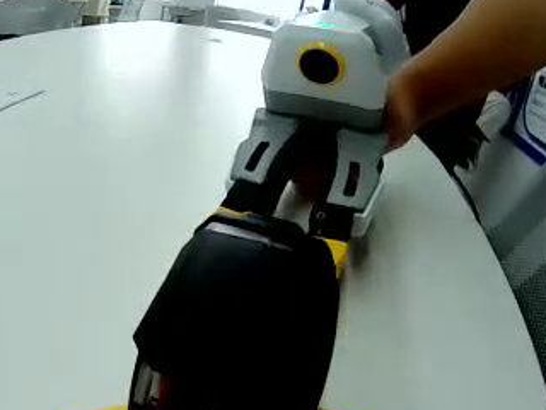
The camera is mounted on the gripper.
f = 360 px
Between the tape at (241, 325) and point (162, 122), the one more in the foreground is the tape at (241, 325).
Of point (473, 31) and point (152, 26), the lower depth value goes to point (473, 31).
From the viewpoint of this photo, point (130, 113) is 382 mm away.
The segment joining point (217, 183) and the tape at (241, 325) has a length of 222 mm.
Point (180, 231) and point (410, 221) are 212 mm apart.
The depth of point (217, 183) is 284 mm.
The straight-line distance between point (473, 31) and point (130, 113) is 366 mm.
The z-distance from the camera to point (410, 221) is 319 mm.
